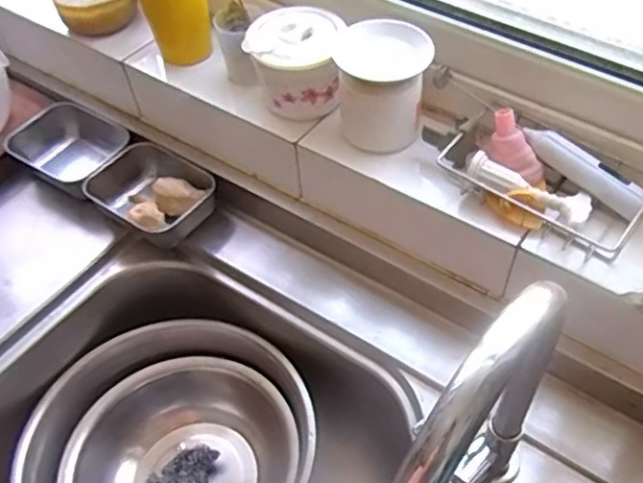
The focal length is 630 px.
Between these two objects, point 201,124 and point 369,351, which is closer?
point 369,351

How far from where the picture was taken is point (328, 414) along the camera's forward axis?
775 millimetres

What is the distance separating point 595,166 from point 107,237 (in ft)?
1.821

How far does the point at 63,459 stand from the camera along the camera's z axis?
0.721m

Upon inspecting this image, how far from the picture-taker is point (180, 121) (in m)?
0.826

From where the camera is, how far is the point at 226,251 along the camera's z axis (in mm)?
797

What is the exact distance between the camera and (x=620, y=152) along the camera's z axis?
22.04 inches

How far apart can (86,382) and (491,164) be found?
531mm

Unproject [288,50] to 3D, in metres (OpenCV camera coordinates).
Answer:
(-0.029, -0.183, 0.627)

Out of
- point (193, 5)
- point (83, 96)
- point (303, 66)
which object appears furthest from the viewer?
point (83, 96)

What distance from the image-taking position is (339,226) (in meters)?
0.697

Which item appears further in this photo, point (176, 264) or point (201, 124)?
point (201, 124)

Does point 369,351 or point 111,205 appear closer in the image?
point 369,351

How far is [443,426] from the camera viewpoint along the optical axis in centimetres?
27.0

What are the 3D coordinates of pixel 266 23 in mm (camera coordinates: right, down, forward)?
(-53, -219, 660)

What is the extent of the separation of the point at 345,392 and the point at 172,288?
0.246 meters

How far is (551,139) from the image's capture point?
569 millimetres

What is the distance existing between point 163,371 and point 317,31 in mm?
438

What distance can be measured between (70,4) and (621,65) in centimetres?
61.0

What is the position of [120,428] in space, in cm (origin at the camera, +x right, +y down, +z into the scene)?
(-24.6, 23.4, 79.4)

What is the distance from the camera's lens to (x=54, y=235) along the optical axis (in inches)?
31.07

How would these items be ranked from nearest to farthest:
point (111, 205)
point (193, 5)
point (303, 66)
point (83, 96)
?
1. point (303, 66)
2. point (193, 5)
3. point (111, 205)
4. point (83, 96)

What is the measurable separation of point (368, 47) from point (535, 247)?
24.9cm
